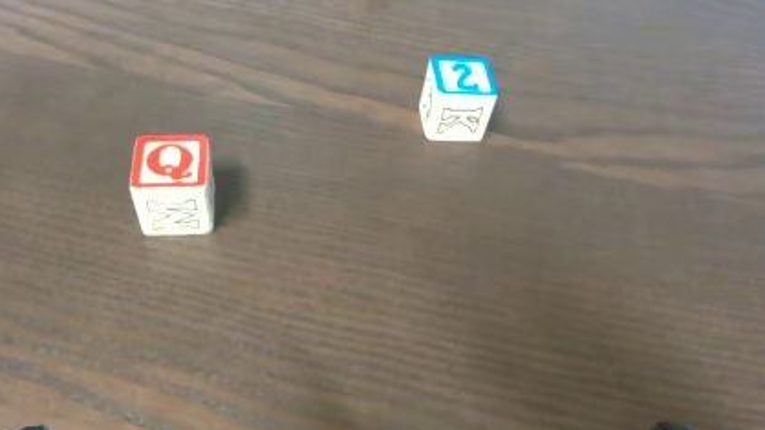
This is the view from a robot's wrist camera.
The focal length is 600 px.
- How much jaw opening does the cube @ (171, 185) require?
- 32 millimetres
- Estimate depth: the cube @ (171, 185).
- 233 millimetres
